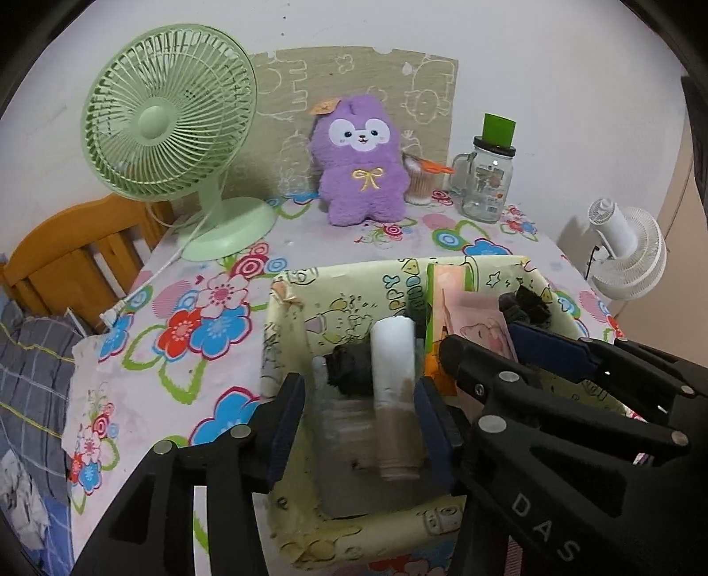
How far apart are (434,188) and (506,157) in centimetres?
14.9

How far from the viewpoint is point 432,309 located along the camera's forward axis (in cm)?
13.7

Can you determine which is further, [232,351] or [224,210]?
[224,210]

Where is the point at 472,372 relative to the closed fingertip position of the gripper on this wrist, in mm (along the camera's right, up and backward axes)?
(43, 12, 39)

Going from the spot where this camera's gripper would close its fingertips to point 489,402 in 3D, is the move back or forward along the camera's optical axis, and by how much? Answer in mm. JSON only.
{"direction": "back", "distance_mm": 61}

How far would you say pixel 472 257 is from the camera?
0.593 ft

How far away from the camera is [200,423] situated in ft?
0.62

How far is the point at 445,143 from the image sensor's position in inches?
17.09

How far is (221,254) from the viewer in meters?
0.34

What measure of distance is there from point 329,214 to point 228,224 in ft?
0.51

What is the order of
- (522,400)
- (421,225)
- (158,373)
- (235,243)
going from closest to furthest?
(522,400) → (158,373) → (235,243) → (421,225)

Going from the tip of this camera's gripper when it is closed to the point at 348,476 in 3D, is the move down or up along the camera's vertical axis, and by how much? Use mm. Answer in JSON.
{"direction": "down", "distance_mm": 81}

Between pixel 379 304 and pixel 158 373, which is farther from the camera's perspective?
pixel 158 373

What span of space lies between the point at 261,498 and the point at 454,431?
7.6 centimetres

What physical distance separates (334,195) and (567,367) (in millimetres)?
353

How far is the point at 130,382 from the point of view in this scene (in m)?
0.21

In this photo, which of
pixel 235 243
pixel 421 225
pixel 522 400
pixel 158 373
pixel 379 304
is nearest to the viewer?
pixel 522 400

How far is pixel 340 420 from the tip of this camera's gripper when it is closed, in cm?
7.4

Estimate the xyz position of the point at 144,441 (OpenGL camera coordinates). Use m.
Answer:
(-0.192, -0.118, -0.168)

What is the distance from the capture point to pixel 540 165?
467 mm

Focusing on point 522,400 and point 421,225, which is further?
point 421,225

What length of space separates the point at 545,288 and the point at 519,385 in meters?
0.14

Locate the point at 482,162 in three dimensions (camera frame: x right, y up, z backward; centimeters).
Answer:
(19.7, 23.1, -35.1)

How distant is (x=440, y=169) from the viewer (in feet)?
1.23

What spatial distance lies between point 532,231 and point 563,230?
0.37 meters

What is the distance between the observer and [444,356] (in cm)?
11.7

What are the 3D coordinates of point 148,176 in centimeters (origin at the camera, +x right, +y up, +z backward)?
(-22.5, 14.4, -20.2)
